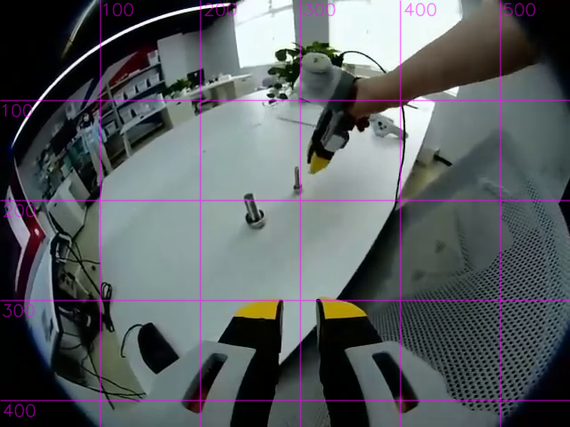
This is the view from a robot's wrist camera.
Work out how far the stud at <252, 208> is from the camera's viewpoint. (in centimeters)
31.4 cm
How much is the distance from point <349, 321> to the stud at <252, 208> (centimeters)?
26.3 cm
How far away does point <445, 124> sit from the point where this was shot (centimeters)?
150.8 cm
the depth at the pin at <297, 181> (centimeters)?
38.2 cm
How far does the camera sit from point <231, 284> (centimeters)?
27.4 cm
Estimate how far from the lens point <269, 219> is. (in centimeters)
35.7 cm
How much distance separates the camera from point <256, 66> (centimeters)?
301.2 cm
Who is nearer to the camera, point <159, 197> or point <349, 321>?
point <349, 321>
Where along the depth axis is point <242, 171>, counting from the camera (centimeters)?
47.0 cm
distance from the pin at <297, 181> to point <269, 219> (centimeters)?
9.8 cm
